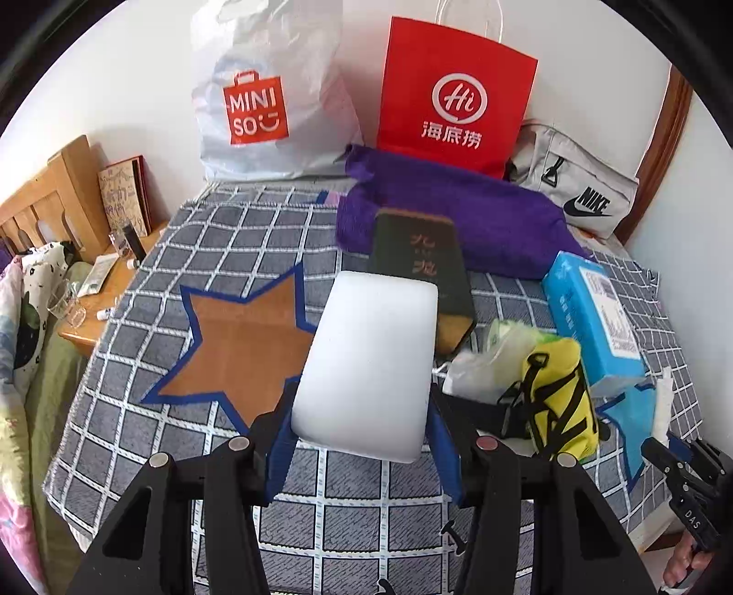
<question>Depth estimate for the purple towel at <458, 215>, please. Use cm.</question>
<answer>35.9 centimetres</answer>
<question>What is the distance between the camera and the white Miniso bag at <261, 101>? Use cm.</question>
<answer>24.9 centimetres</answer>
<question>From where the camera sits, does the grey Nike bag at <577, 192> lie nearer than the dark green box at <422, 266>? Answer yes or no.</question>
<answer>No</answer>
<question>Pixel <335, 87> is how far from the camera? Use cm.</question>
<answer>27.1 centimetres</answer>
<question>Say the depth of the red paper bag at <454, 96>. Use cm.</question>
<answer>30.2 centimetres</answer>
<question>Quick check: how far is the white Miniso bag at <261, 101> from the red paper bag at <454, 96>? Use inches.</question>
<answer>10.6 inches</answer>
